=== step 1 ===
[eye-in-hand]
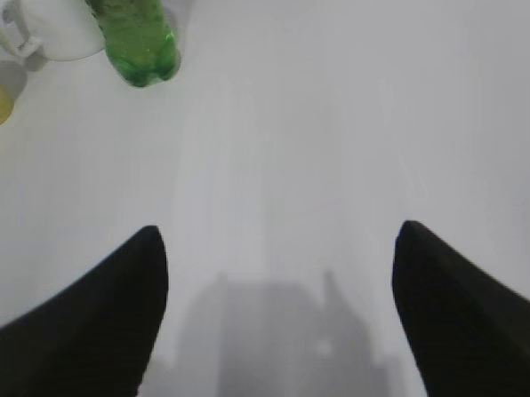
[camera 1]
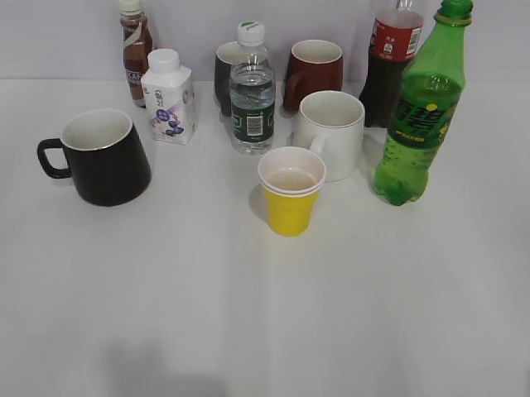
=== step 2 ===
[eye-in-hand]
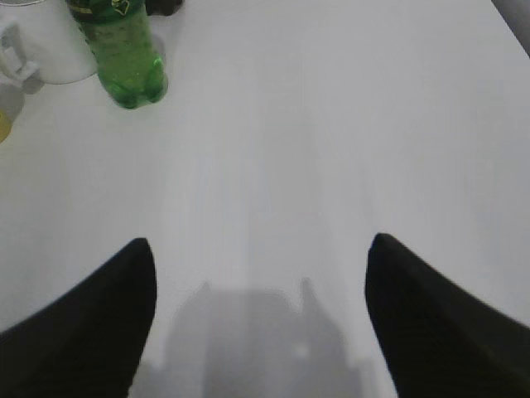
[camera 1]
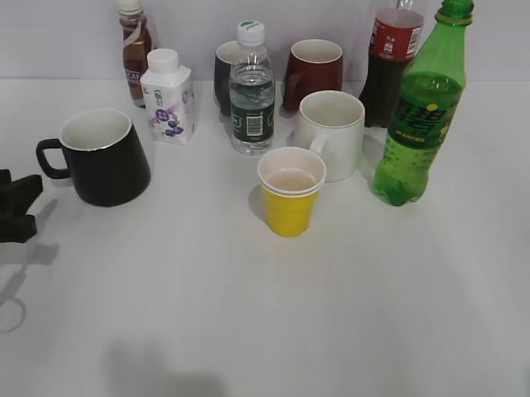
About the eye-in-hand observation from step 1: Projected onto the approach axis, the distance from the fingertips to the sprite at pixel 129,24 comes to 24 centimeters.
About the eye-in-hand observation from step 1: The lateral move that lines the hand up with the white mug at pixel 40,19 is 19 centimeters to the left.
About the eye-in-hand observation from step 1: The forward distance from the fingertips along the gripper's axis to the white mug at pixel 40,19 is 28 centimeters.
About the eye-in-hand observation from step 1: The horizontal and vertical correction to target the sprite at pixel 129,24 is 11 centimeters to the left and 4 centimeters up.
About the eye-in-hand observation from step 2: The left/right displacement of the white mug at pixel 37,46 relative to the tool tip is 19 centimeters to the left.
